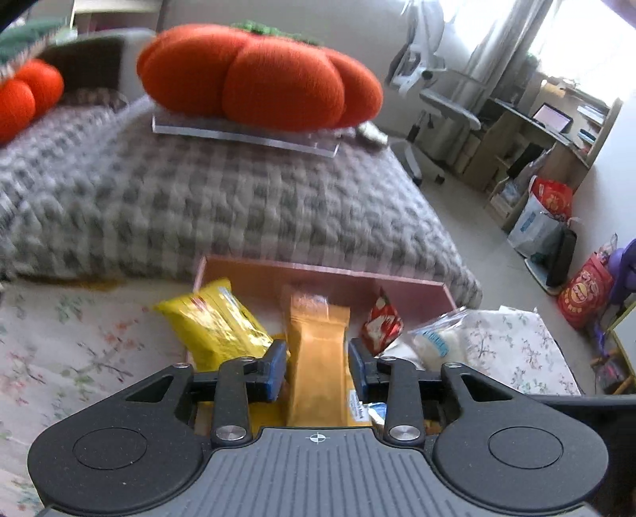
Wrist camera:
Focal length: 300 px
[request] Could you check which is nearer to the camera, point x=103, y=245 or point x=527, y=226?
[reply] Point x=103, y=245 is closest.
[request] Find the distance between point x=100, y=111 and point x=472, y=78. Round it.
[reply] Just about 151 centimetres.
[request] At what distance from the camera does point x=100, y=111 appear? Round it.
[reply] Its depth is about 36 centimetres.
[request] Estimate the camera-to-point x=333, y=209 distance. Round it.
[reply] Its depth is about 30 centimetres.
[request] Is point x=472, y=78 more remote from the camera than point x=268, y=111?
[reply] Yes.
